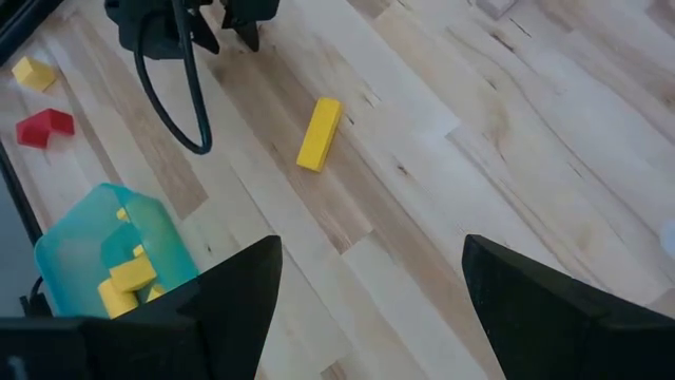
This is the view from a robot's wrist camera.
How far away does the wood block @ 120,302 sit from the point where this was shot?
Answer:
0.385 meters
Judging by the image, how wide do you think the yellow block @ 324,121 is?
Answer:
0.027 meters
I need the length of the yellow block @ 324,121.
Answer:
0.076 meters
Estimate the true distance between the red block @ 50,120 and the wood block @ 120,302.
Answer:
0.262 meters
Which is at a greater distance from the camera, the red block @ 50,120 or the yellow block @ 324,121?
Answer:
the red block
